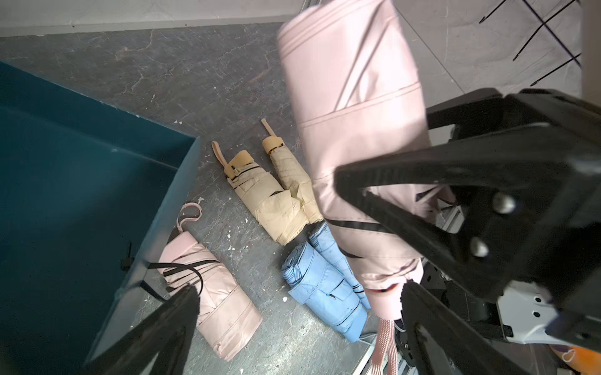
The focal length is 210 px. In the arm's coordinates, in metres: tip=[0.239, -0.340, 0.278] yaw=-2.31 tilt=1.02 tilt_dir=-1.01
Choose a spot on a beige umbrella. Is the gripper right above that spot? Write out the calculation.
Beige umbrella: at (295, 178)
Where the gripper would land: (232, 299)
Offset right in the image ~ 0.081 m
Offset up in the image ~ 0.180 m
Image right, in the arm's axes = (cos(yaw), sin(yaw)) = (cos(-2.31), sin(-2.31)) = (-0.674, -0.739)
Image up, in the arm's axes = (-sin(yaw), cos(yaw)) = (0.739, -0.674)
Move = offset right * image right + offset up * image up = 0.081 * (-0.674, -0.739) + 0.180 * (0.739, -0.674) = (0.078, -0.181) m
Goal = tip + move = (0.239, -0.340) + (0.078, -0.181) = (0.317, -0.521) m
Distance to move = sqrt(0.078**2 + (-0.181)**2) = 0.197 m
Lined up (within 0.02 m)? 0.197 >= 0.02, so no
